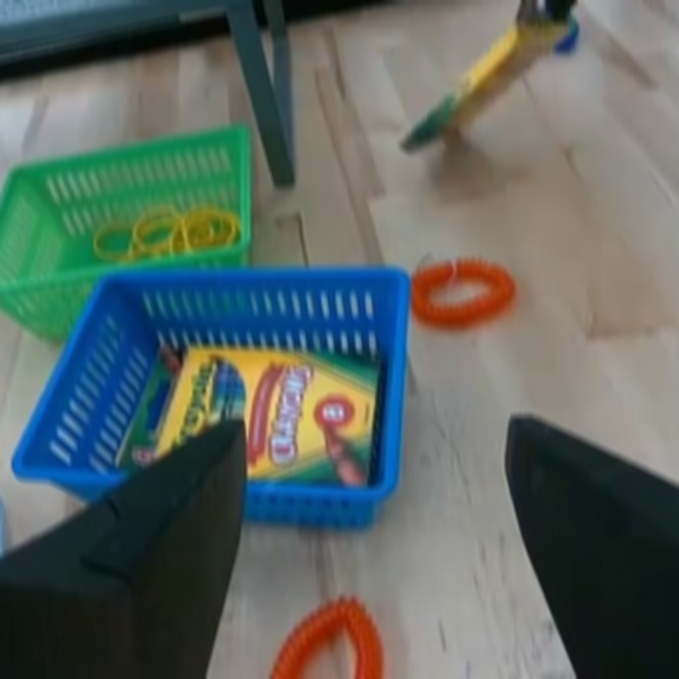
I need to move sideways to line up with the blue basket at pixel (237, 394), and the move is two inches to the left.
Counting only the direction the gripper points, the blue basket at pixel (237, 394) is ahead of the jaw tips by seven inches.
